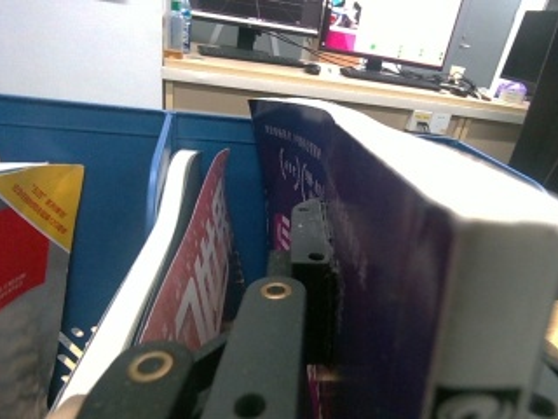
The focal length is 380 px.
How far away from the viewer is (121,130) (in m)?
0.186

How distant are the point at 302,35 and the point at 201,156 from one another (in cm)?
164.0

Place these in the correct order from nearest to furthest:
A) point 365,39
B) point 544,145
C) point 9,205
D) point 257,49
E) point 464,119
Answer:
point 9,205 → point 544,145 → point 464,119 → point 365,39 → point 257,49

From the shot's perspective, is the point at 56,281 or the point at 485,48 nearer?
the point at 56,281

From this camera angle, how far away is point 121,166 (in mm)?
193

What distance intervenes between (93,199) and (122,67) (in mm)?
1185

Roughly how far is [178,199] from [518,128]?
1.841 metres

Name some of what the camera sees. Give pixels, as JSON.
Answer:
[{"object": "purple-covered book", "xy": [417, 262]}, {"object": "red-and-white magazine", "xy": [192, 269]}]

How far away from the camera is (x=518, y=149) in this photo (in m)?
1.337

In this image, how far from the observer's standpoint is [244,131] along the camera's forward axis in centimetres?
19.8

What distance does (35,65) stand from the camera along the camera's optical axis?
1192 millimetres

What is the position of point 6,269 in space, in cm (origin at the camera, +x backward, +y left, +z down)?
(-17.1, 11.8, 2.6)

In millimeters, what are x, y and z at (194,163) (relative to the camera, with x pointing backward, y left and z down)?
(-178, 39, -21)

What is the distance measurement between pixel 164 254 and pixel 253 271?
0.147 metres

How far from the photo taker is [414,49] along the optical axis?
171.4cm

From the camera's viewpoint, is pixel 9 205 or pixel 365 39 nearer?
pixel 9 205

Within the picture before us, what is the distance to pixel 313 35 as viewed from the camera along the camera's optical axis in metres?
1.654

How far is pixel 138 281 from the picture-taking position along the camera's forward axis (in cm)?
8.2
